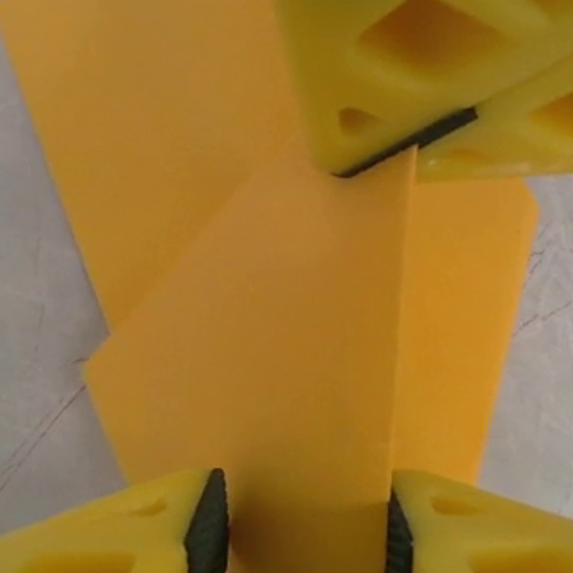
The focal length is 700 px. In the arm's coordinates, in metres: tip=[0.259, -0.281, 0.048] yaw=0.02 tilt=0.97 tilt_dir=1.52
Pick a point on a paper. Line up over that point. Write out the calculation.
Paper: pixel (269, 330)
Where the gripper would land: (298, 506)
Offset right in the image: about -0.005 m
Offset up in the image: about 0.021 m
Image right, in the arm's axes = (cos(yaw), sin(yaw)) = (cos(0.02), sin(0.02)) = (1.000, 0.020)
Image up, in the arm's axes = (-sin(yaw), cos(yaw)) = (-0.020, 1.000)
Move = offset right * image right + offset up * image up = -0.005 * (1.000, 0.020) + 0.021 * (-0.020, 1.000) = (-0.005, 0.021) m
New position = tip + move = (0.259, -0.281) + (-0.005, 0.021) = (0.254, -0.260) m
Length of the move = sqrt((-0.005)^2 + 0.021^2) = 0.022 m
Already lined up (within 0.02 m)? 0.022 >= 0.02, so no
